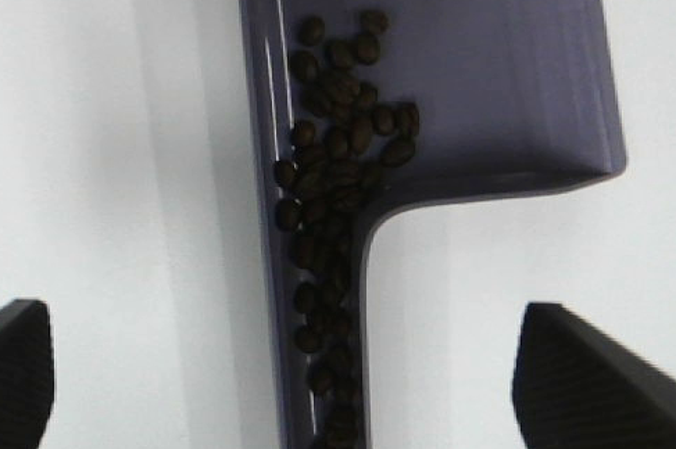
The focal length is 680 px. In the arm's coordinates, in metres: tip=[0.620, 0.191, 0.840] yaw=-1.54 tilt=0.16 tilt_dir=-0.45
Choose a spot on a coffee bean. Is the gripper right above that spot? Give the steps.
Coffee bean: pixel (333, 165)
Spot straight below the gripper: (256, 179)
Error right in the picture: about 0.027 m
Error up in the picture: about 0.006 m
Picture right, in the arm's axes = (cos(yaw), sin(yaw)) = (cos(-1.54), sin(-1.54)) = (0.031, -1.000)
Picture up, in the arm's axes = (-sin(yaw), cos(yaw)) = (1.000, 0.031)
Move = error right * picture right + error up * picture up = 0.027 * (0.031, -1.000) + 0.006 * (1.000, 0.031) = (0.007, -0.027) m
New position = tip + move = (0.620, 0.191) + (0.007, -0.027) = (0.627, 0.164) m
Distance to move = sqrt(0.007^2 + (-0.027)^2) = 0.028 m
Lined up (within 0.02 m)? 0.028 >= 0.02, so no
